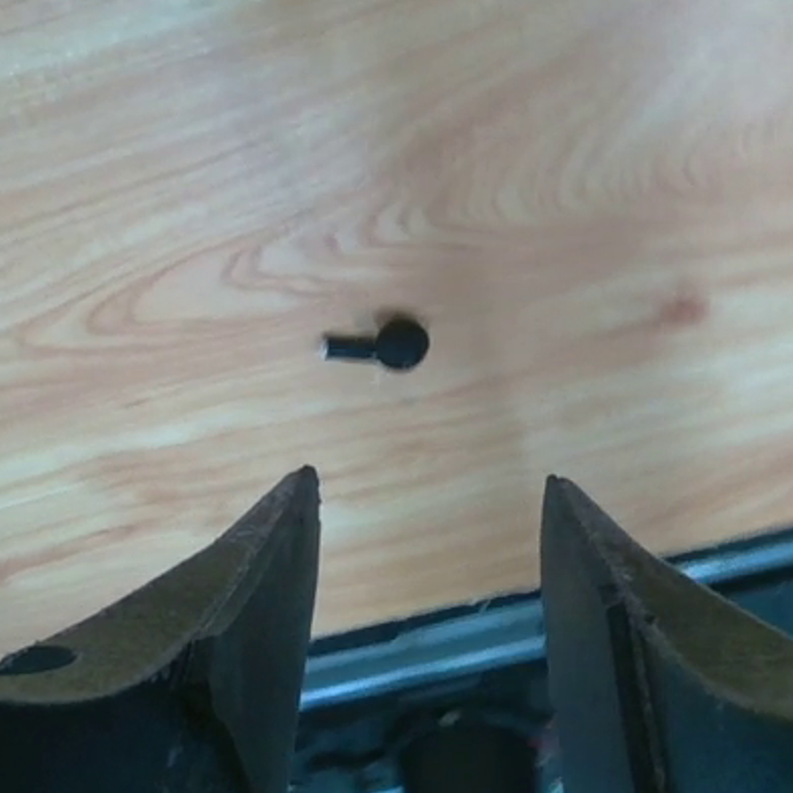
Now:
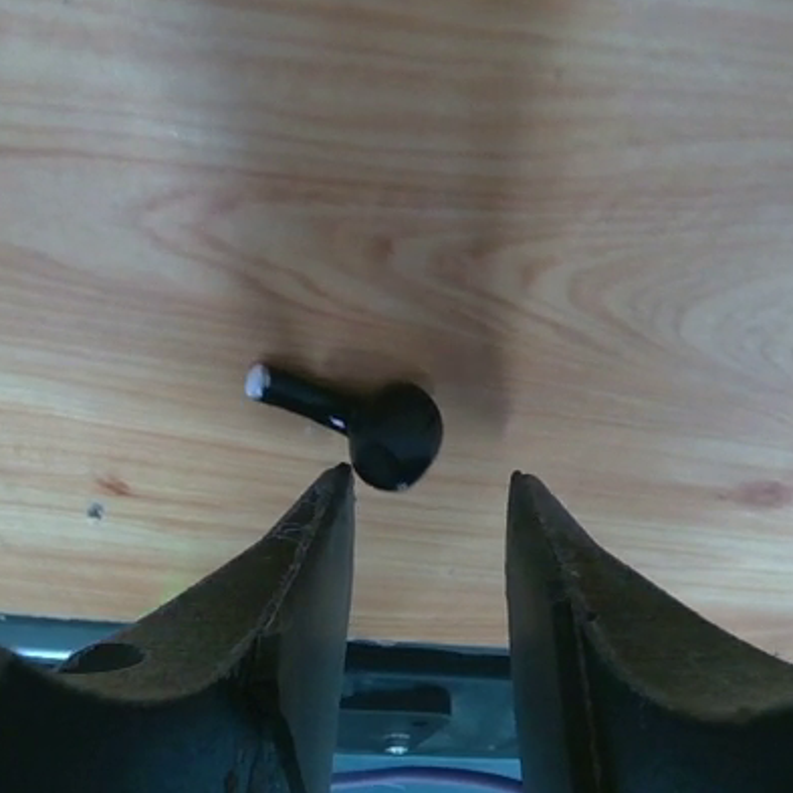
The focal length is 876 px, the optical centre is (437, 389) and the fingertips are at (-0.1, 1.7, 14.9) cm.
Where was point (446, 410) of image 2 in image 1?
[428, 326]
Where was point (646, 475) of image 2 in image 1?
[589, 327]
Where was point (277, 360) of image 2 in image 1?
[330, 333]
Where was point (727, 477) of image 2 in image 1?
[641, 307]
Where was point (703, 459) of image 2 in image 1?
[612, 299]
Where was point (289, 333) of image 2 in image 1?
[327, 314]
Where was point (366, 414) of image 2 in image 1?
[379, 346]
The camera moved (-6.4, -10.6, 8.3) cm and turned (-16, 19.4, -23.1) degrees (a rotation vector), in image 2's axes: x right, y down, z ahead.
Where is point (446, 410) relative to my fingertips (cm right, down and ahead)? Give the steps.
In image 1: (428, 326)
Lens distortion: small
Without the rotation = (428, 326) rotated by (16, -19.4, 23.1) degrees = (198, -2)
Parallax in y = -2 - 410 = -412 px
Pixels from centre = -2 - 389 = -391 px
Depth = (focal length × move down - pixels from centre × move ahead) / parallax = (876 × (-10.6) - (-391) × 8.3) / (-412) = (-9285.6 - (-3245.3)) / (-412) = -6040.3 / (-412) = 14.7 cm
Right of the camera = (x - centre x) × depth / focal length = (446 - 437) × 14.7 / 876 = 0.2 cm
Down from the camera = (y - centre y) × depth / focal length = (410 - 389) × 14.7 / 876 = 0.4 cm
Offset = (right, down, depth) - fingertips = (0.2, 0.4, 14.7) - (-0.1, 1.7, 14.9) = (0.3, -1.3, -0.2) cm
Between the fingers? maybe
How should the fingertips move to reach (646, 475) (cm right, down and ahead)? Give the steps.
In image 1: (589, 327)
Lens distortion: small
Without the rotation = (589, 327) rotated by (16, -19.4, 23.1) degrees = (360, 84)
Parallax in y = 84 - 475 = -391 px
Pixels from centre = 84 - 389 = -305 px
Depth = (focal length × move down - pixels from centre × move ahead) / parallax = (876 × (-10.6) - (-305) × 8.3) / (-391) = (-9285.6 - (-2531.5)) / (-391) = -6754.1 / (-391) = 17.3 cm
Right of the camera = (x - centre x) × depth / focal length = (646 - 437) × 17.3 / 876 = 4.1 cm
Down from the camera = (y - centre y) × depth / focal length = (475 - 389) × 17.3 / 876 = 1.7 cm
Offset = (right, down, depth) - fingertips = (4.1, 1.7, 17.3) - (-0.1, 1.7, 14.9) = (4.2, 0.0, 2.4) cm
Between the fingers? no
